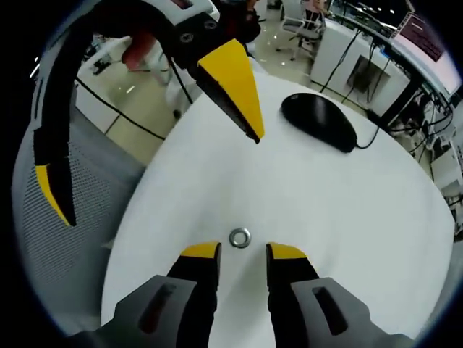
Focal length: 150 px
Query: Please provide the camera-relative position of the black mouse as an (x, y, z) triple in millimeters, using the convention x right, y down, z forward.
Result: (87, -78, 159)
Query: Measured from the camera, what are the coordinates of the small metal washer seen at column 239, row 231 along x right, y down, z forward? Please use millimeters.
Result: (2, 50, 136)
